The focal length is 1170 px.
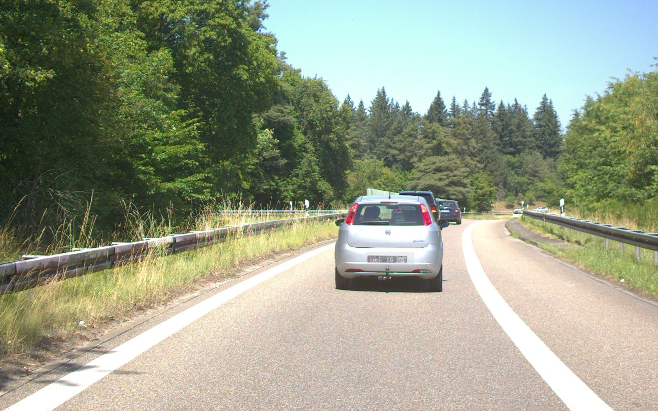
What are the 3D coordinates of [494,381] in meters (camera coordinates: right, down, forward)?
(1.37, 1.46, 9.60)

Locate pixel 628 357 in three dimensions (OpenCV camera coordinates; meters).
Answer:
(2.92, 1.50, 11.34)

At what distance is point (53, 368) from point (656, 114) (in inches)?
2204

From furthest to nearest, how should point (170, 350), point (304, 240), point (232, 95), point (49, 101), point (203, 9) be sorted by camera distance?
1. point (232, 95)
2. point (203, 9)
3. point (304, 240)
4. point (49, 101)
5. point (170, 350)

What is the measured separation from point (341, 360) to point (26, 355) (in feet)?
9.31

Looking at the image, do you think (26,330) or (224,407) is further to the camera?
(26,330)

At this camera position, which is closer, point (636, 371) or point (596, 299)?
point (636, 371)

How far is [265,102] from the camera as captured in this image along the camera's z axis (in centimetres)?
4332

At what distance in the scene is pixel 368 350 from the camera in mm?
11389

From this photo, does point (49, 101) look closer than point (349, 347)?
No

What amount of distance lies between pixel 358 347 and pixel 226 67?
31.1m

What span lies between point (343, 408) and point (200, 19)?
3236 centimetres

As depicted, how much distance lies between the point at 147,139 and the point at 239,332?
22.6 meters

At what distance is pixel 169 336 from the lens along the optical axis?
39.6ft

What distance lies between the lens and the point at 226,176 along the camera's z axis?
1693 inches

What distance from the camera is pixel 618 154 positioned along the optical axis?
73015mm

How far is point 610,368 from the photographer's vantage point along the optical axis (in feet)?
34.5

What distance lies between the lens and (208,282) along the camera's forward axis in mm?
18307

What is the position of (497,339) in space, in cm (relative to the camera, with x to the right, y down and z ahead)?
(181, 146, 1244)

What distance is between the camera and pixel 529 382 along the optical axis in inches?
382

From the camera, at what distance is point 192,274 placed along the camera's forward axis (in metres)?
17.9

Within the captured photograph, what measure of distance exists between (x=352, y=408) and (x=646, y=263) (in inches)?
643

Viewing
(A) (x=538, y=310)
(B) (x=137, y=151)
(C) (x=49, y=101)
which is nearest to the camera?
(A) (x=538, y=310)
